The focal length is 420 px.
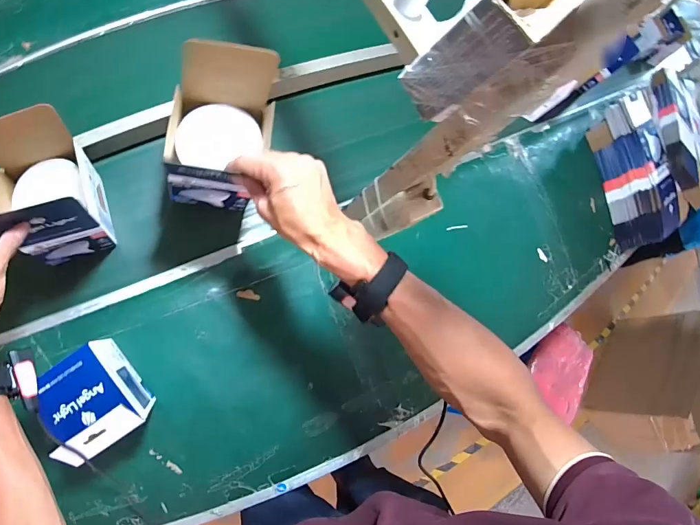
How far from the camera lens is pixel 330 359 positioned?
68.9 cm

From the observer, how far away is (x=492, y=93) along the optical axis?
9.91 inches

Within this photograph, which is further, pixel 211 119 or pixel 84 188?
pixel 211 119

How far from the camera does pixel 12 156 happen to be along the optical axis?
36.6cm

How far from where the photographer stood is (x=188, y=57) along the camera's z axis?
42.6 centimetres

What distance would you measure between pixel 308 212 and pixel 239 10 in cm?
58.4

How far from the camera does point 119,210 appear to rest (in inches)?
23.66

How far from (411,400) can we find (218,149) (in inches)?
20.94

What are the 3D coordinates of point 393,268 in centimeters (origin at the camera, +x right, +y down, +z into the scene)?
(4.2, 0.6, 40.2)

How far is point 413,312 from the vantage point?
1.283ft

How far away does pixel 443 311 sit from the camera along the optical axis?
0.392 m

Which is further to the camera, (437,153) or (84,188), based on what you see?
(84,188)

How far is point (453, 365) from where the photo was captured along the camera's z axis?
1.253ft

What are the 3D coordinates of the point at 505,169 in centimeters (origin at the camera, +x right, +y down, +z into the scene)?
(35.5, -19.3, 87.8)

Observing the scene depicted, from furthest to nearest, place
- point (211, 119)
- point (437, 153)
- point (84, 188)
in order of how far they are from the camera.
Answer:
1. point (211, 119)
2. point (84, 188)
3. point (437, 153)

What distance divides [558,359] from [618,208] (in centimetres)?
47.3

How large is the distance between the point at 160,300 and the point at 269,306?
173 mm

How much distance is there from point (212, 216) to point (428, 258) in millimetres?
398

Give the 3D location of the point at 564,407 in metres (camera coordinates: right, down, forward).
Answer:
(0.715, 0.454, 1.172)

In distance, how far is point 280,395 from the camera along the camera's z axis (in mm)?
654

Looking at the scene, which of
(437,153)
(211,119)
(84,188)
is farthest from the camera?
(211,119)

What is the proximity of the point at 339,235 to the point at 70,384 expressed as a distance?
0.373 metres
